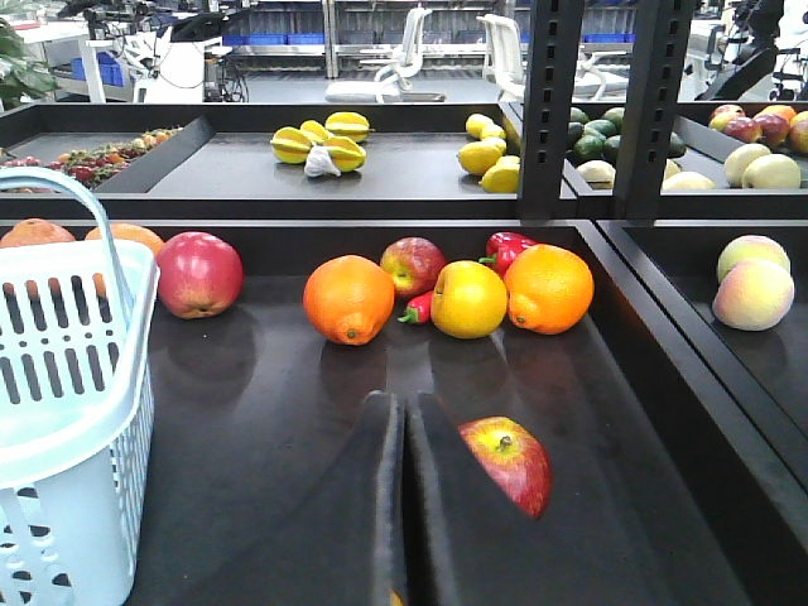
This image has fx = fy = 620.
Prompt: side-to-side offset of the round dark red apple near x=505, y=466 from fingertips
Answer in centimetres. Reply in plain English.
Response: The lateral move that lines the hand up with the round dark red apple near x=505, y=466 is 6.4 centimetres to the right.

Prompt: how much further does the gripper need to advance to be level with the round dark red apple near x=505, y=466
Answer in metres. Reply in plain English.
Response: The approach depth from the fingertips to the round dark red apple near x=505, y=466 is about 0.226 metres.

